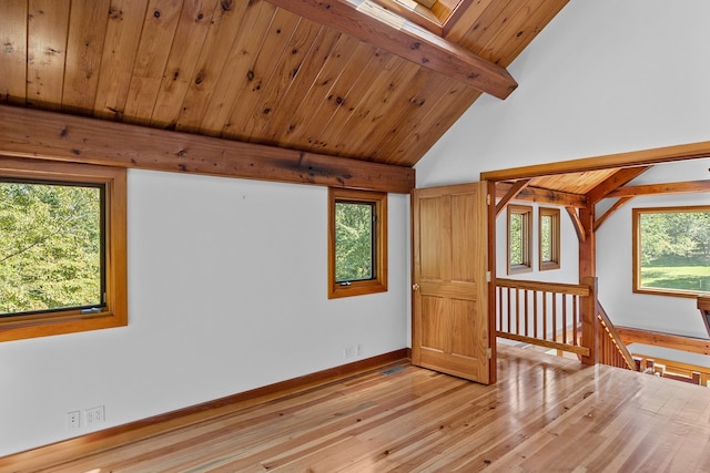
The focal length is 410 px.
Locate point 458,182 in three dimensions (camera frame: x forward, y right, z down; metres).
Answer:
(4.40, 1.11, -0.58)

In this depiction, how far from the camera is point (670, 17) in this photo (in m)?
3.06

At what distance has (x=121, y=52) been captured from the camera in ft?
8.08

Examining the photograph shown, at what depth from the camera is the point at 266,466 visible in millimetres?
2613

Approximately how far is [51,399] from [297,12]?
292cm

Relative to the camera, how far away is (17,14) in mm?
2115

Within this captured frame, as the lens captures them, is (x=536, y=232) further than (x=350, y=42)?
Yes

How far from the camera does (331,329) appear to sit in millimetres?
4234

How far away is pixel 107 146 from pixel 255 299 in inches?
65.7

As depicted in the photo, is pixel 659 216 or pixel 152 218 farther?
pixel 659 216

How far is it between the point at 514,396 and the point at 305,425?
1.96m

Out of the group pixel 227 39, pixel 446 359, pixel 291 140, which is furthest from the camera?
pixel 446 359

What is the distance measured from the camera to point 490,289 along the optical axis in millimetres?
4098

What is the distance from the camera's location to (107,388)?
2.91 meters

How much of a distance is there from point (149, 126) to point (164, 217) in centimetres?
68

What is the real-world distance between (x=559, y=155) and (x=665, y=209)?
5.36m

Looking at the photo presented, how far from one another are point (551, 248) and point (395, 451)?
642 cm

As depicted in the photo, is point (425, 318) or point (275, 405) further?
point (425, 318)

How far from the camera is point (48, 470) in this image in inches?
101

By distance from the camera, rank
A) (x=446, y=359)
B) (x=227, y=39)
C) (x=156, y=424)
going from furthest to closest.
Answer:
1. (x=446, y=359)
2. (x=156, y=424)
3. (x=227, y=39)

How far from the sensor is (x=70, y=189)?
2.86 m

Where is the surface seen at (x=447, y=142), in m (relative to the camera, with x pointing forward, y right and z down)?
(4.53, 1.02, -1.04)

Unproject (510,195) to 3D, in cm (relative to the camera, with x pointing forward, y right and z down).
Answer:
(548, 208, -55)
